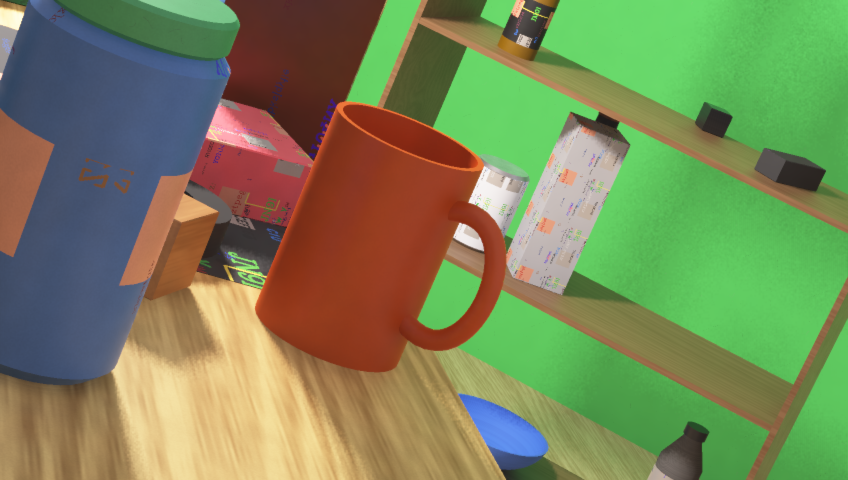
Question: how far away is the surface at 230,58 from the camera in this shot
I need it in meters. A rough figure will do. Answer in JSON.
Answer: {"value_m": 1.1}

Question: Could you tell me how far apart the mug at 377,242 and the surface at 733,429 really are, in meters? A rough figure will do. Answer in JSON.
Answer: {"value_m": 2.7}

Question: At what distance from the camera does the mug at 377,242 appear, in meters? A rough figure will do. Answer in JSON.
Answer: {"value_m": 0.8}

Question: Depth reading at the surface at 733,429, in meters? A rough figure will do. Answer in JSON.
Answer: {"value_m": 3.4}

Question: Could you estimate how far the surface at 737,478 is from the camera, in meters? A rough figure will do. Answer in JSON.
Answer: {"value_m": 3.4}

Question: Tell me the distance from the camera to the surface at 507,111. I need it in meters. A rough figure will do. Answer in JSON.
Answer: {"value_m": 3.5}

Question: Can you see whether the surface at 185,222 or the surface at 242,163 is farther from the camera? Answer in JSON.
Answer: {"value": "surface at 242,163"}

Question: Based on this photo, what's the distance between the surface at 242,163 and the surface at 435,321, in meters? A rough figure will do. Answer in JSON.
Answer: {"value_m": 2.7}

